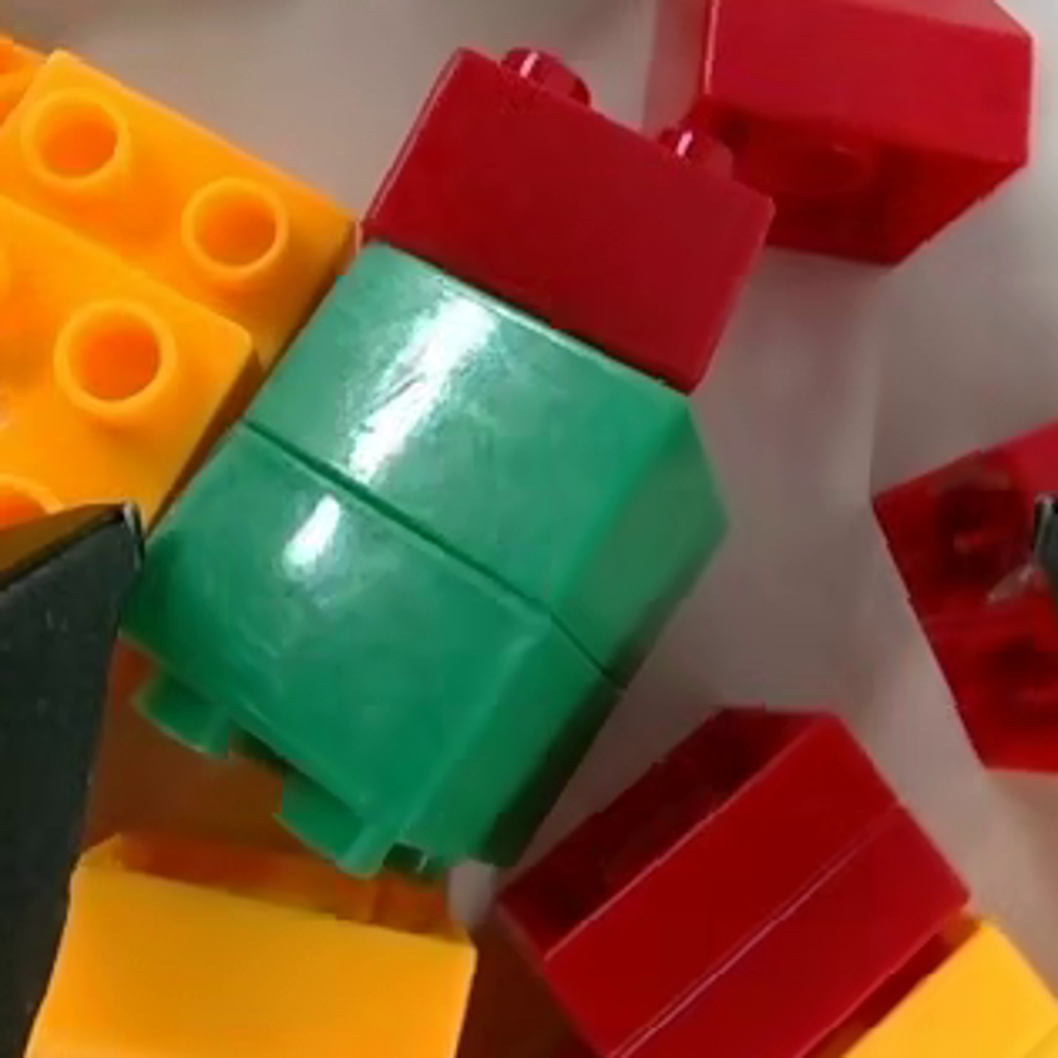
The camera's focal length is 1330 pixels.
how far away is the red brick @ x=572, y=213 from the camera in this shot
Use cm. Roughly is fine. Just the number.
10
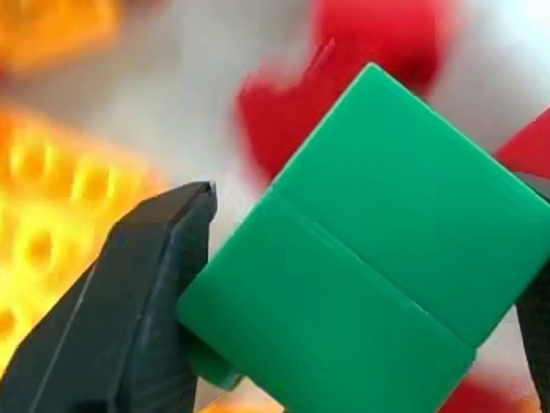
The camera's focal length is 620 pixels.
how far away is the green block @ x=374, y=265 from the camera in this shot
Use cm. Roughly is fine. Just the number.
8
